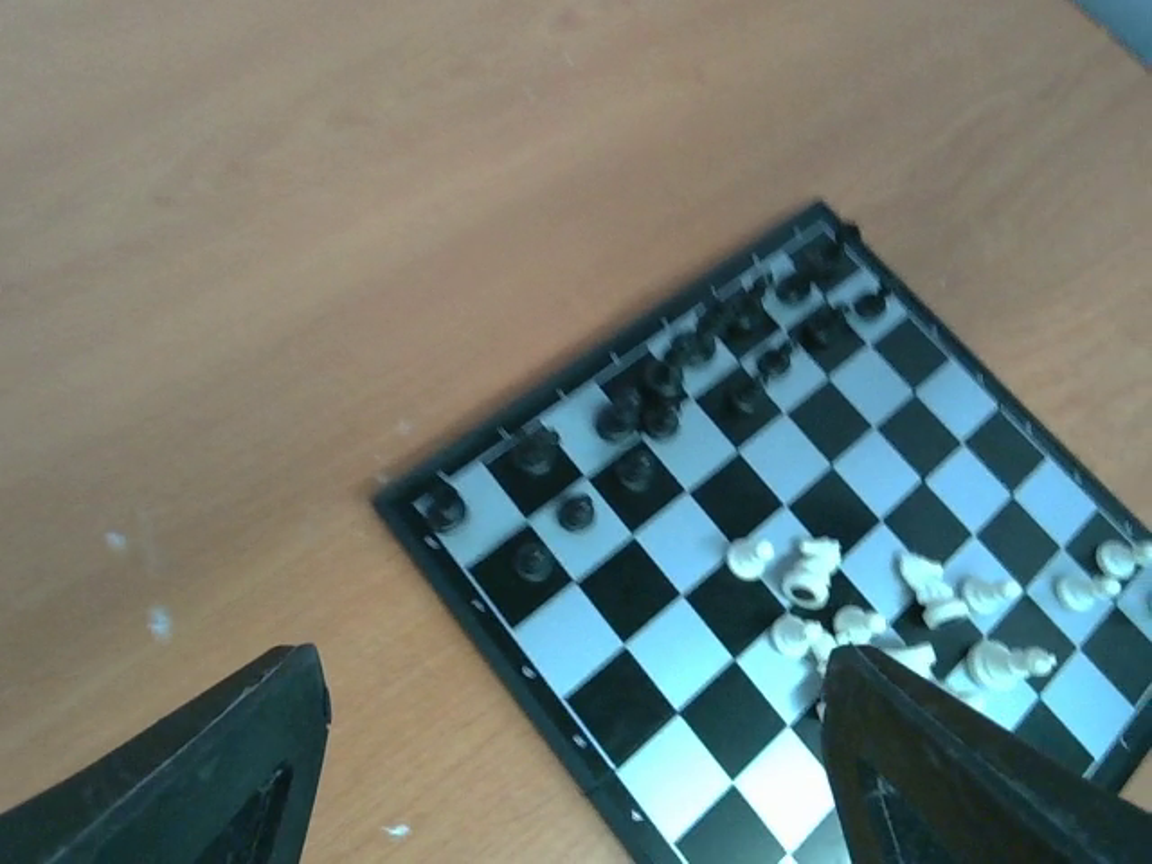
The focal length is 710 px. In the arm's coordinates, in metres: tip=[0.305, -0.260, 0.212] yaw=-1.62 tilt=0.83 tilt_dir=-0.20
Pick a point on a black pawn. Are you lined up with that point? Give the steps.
Black pawn: at (578, 512)
Spot straight below the gripper: (493, 709)
Gap right in the image ≈ 0.030 m
Gap up in the image ≈ 0.076 m
Image right, in the arm's axes = (cos(yaw), sin(yaw)) = (cos(-1.62), sin(-1.62)) = (-0.049, -0.999)
Image up, in the arm's axes = (-sin(yaw), cos(yaw)) = (0.999, -0.049)
Move = gap right * image right + gap up * image up = 0.030 * (-0.049, -0.999) + 0.076 * (0.999, -0.049) = (0.074, -0.034) m
Goal = tip + move = (0.305, -0.260) + (0.074, -0.034) = (0.379, -0.294) m
Distance to move = sqrt(0.074^2 + (-0.034)^2) = 0.081 m
Lined up (within 0.02 m)? 0.081 >= 0.02, so no
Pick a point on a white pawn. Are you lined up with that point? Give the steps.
White pawn: at (981, 594)
Spot straight below the gripper: (493, 709)
Gap right in the image ≈ 0.204 m
Gap up in the image ≈ 0.045 m
Image right, in the arm's axes = (cos(yaw), sin(yaw)) = (cos(-1.62), sin(-1.62)) = (-0.049, -0.999)
Image up, in the arm's axes = (-sin(yaw), cos(yaw)) = (0.999, -0.049)
Move = gap right * image right + gap up * image up = 0.204 * (-0.049, -0.999) + 0.045 * (0.999, -0.049) = (0.035, -0.206) m
Goal = tip + move = (0.305, -0.260) + (0.035, -0.206) = (0.340, -0.466) m
Distance to move = sqrt(0.035^2 + (-0.206)^2) = 0.209 m
Lined up (within 0.02 m)? 0.209 >= 0.02, so no
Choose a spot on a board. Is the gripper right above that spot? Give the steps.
Board: at (810, 405)
Spot straight below the gripper: (493, 709)
Gap right in the image ≈ 0.142 m
Gap up in the image ≈ 0.133 m
Image right, in the arm's axes = (cos(yaw), sin(yaw)) = (cos(-1.62), sin(-1.62)) = (-0.049, -0.999)
Image up, in the arm's axes = (-sin(yaw), cos(yaw)) = (0.999, -0.049)
Move = gap right * image right + gap up * image up = 0.142 * (-0.049, -0.999) + 0.133 * (0.999, -0.049) = (0.126, -0.148) m
Goal = tip + move = (0.305, -0.260) + (0.126, -0.148) = (0.431, -0.408) m
Distance to move = sqrt(0.126^2 + (-0.148)^2) = 0.194 m
Lined up (within 0.02 m)? 0.194 >= 0.02, so no
